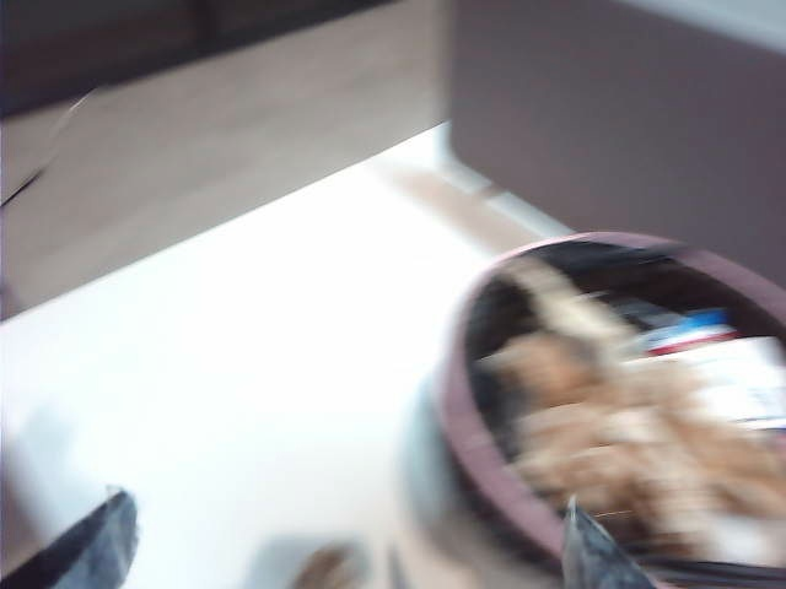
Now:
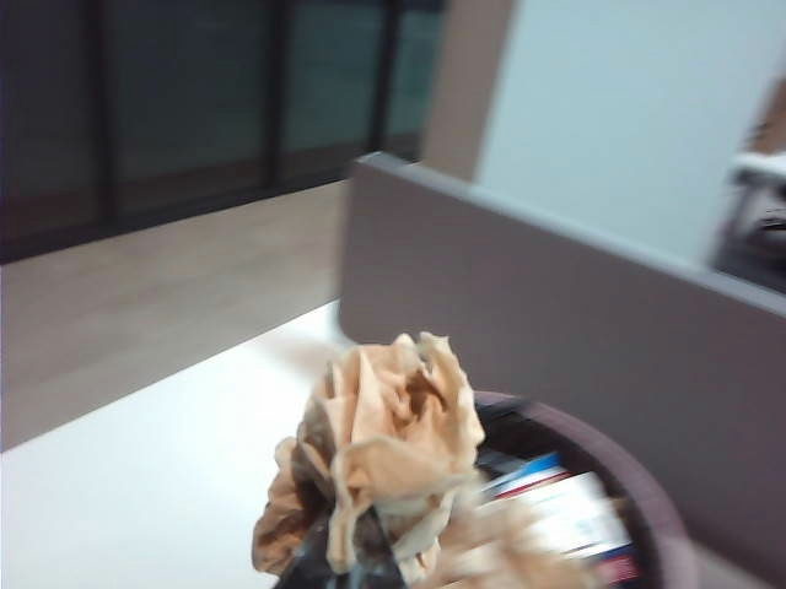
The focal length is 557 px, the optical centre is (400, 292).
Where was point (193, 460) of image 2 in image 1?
[306, 287]
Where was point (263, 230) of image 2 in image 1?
[363, 45]
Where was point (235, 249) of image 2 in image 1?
[335, 68]
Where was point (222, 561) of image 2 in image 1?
[339, 383]
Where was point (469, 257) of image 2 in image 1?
[620, 62]
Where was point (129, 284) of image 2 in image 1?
[234, 107]
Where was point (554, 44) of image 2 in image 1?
out of view
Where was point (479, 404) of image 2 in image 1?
[626, 247]
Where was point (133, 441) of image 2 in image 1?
[248, 265]
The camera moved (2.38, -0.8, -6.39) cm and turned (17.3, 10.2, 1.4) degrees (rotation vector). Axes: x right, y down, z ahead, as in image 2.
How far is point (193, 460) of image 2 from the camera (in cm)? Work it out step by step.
Match in image 1: (306, 287)
Lens distortion: small
Corrected for the turn = (306, 287) rotated by (-17.3, -10.2, -1.4) degrees = (194, 468)
Disparity in y = 468 - 460 = 8 px, too small to triangulate
Depth by eye: about 72.8 cm
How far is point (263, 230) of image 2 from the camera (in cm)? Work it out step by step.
Match in image 1: (363, 45)
Lens distortion: small
Corrected for the turn = (363, 45) rotated by (-17.3, -10.2, -1.4) degrees = (264, 226)
Disparity in y = 226 - 230 = -4 px, too small to triangulate
Depth by eye: about 322.1 cm
